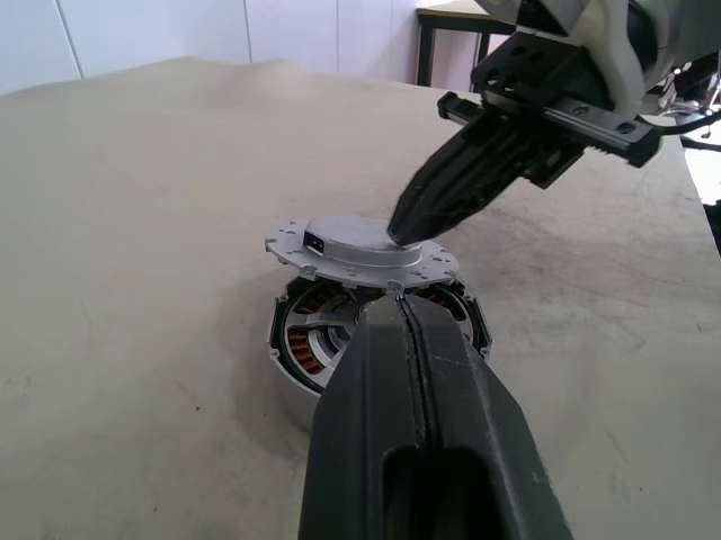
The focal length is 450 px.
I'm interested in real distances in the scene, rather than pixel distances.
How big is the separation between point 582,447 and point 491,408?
10.2cm

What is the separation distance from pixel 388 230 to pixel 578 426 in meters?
0.097

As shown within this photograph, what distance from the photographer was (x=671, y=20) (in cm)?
17.3

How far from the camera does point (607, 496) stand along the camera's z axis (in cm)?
12.7

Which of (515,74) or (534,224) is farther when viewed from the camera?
(534,224)

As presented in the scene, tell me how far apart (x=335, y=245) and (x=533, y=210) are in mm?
170

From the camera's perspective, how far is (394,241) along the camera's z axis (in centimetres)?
17.3

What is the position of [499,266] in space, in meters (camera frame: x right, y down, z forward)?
(0.066, -0.003, 0.213)

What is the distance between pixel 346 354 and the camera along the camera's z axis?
0.077 meters

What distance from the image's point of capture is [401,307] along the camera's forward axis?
85 millimetres

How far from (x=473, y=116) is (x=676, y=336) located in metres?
0.132

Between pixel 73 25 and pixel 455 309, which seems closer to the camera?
pixel 455 309

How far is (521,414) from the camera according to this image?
66mm

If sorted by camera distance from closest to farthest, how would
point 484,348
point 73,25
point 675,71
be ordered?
point 484,348, point 675,71, point 73,25

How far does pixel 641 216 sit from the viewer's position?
29.1 centimetres

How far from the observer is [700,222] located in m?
0.289

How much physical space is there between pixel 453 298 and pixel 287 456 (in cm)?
7.8

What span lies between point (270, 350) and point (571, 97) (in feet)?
0.471

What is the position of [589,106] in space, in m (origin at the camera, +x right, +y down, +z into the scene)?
(0.082, -0.060, 0.157)

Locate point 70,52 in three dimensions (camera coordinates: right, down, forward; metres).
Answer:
(-0.375, -0.286, 0.568)

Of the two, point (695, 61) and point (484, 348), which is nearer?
point (484, 348)

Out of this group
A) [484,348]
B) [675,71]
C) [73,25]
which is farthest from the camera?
[73,25]

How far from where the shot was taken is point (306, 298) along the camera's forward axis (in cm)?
17.0
